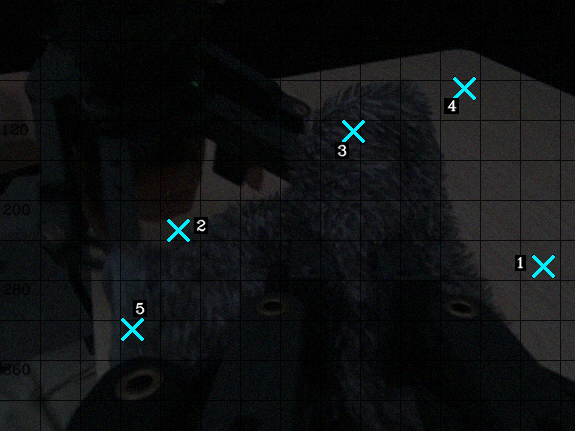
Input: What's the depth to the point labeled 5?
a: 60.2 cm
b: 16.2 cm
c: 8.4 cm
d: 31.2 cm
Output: c
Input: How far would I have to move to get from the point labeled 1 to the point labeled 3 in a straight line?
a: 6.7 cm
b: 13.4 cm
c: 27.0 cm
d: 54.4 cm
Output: c
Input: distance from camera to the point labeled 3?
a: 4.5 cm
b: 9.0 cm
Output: b
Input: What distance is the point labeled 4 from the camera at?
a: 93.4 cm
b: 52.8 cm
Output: b
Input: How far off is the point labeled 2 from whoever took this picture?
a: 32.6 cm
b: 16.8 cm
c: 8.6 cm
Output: a
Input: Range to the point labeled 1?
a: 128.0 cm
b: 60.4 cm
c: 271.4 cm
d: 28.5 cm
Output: d
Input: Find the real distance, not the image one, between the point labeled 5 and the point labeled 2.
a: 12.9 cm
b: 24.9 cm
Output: b
